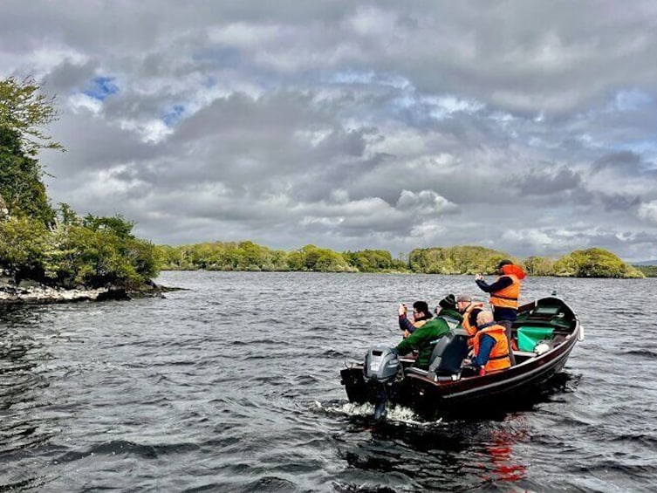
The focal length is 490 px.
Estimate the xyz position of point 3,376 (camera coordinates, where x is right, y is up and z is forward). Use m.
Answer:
(-9.86, -3.96, 15.13)

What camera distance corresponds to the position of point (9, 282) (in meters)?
38.6

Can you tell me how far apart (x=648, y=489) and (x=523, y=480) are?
2.19m

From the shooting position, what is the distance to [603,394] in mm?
14667

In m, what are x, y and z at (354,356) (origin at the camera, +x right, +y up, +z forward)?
(1.08, -4.52, 20.04)

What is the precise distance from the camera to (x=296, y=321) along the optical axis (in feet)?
108

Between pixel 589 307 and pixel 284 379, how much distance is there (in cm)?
4127

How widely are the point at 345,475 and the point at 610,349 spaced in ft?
62.6

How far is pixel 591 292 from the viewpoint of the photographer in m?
75.9

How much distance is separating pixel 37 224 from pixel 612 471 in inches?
1744

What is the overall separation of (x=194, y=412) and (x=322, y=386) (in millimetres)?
4119

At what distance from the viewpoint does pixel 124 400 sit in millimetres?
13291

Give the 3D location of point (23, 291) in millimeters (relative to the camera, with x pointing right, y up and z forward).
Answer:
(-23655, -3539, 38649)

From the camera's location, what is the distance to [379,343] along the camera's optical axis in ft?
78.7

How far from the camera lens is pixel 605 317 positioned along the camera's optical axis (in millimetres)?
37959

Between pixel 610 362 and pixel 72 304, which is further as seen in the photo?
pixel 72 304

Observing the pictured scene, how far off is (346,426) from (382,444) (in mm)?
1349

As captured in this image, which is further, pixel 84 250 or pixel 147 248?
pixel 147 248

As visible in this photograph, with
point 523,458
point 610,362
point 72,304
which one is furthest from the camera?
point 72,304

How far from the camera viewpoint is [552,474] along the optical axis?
8924 mm

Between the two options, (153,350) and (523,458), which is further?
(153,350)

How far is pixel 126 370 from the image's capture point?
55.7 feet

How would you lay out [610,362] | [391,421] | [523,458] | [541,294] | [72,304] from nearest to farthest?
[523,458] < [391,421] < [610,362] < [72,304] < [541,294]
